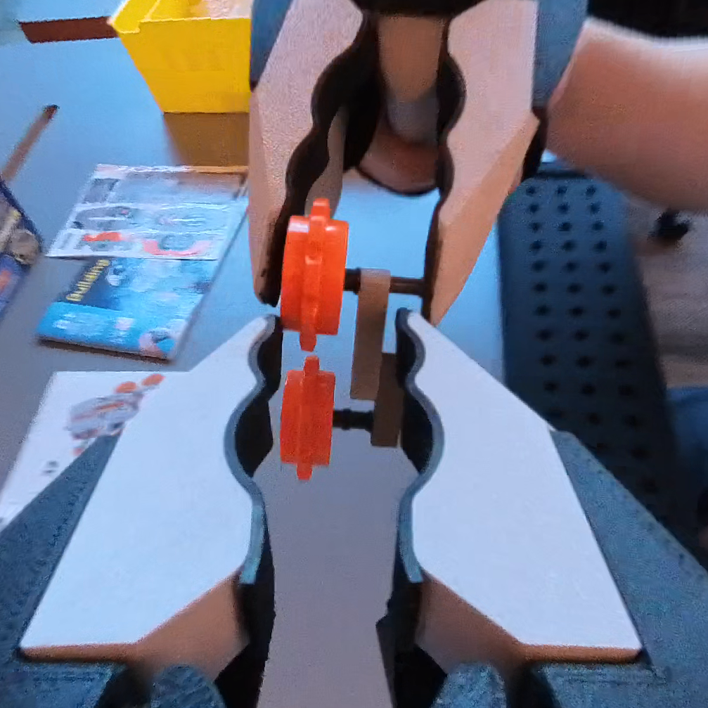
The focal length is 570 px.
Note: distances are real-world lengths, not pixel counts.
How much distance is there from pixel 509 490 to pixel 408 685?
0.260 meters

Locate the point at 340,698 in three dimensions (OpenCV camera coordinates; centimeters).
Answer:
(-0.7, 18.2, 29.2)

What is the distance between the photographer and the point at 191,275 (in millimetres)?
482

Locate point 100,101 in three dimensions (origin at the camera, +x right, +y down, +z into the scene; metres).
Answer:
(-0.299, -0.294, 0.667)

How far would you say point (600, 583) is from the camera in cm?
6.9

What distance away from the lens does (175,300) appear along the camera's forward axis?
46.7 cm

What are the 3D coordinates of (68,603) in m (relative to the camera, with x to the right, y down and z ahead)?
(-0.034, 0.030, 0.066)

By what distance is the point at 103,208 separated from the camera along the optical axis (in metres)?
0.549

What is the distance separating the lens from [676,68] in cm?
32.0

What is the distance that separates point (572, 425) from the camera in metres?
0.350

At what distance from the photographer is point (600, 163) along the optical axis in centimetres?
35.2

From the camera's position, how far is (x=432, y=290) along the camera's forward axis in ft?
0.483

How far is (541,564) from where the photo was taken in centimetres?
7.2
